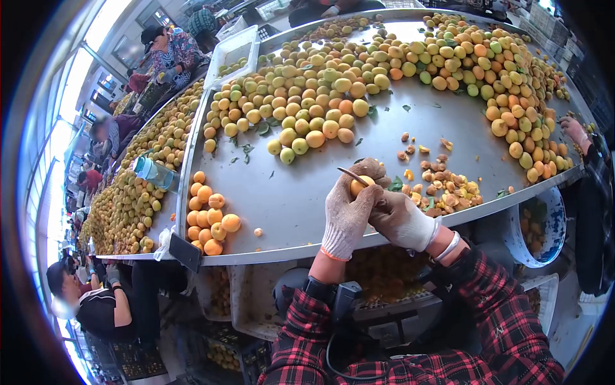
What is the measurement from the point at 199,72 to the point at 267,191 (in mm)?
1324

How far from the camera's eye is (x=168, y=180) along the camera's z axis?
1.879 feet

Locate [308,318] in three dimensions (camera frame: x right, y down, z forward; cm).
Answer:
(-2.7, 19.4, 27.0)

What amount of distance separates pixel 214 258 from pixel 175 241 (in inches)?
7.35

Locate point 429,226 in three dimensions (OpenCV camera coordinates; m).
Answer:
(0.148, 0.042, 0.252)

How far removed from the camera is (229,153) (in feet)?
2.055

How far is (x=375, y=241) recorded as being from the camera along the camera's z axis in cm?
38.9

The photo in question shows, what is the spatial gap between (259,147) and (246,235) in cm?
27.4

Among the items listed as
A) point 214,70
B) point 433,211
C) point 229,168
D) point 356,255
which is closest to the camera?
point 433,211

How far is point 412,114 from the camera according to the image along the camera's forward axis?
0.497m

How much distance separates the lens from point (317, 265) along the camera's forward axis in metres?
0.290

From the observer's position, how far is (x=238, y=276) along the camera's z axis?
80.8 centimetres

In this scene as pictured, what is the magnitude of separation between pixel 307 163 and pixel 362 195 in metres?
0.308

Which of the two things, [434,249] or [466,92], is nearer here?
[434,249]

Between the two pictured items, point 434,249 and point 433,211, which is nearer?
point 434,249

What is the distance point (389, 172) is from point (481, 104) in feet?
1.465

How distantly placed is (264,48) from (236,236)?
97.3cm

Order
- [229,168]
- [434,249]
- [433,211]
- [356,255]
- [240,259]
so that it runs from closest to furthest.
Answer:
[434,249] < [433,211] < [240,259] < [229,168] < [356,255]

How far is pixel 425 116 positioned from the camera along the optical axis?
48.4cm

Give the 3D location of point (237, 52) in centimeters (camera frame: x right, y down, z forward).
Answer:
(-51.1, -83.7, 83.0)

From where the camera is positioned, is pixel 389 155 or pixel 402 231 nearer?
pixel 402 231

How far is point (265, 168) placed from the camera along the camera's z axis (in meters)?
0.563

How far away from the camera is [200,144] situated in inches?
26.32
